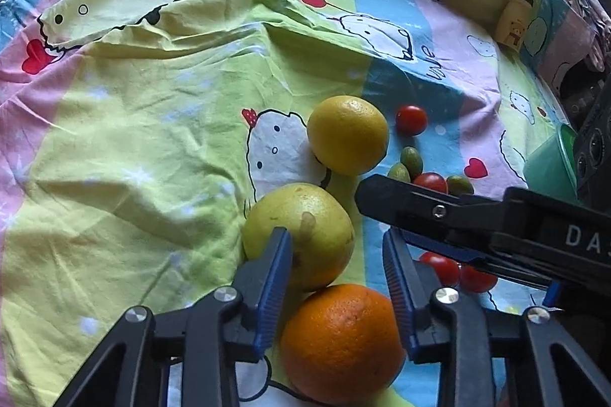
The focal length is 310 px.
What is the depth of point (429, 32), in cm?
39.8
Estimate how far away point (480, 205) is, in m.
0.09
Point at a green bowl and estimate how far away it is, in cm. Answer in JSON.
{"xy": [549, 169], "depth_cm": 26.6}
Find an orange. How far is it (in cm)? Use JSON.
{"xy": [342, 353], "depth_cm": 10.9}
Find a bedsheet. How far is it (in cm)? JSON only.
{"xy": [136, 92], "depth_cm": 17.8}
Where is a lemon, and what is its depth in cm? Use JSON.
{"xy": [348, 131], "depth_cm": 18.9}
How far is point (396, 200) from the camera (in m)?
0.12
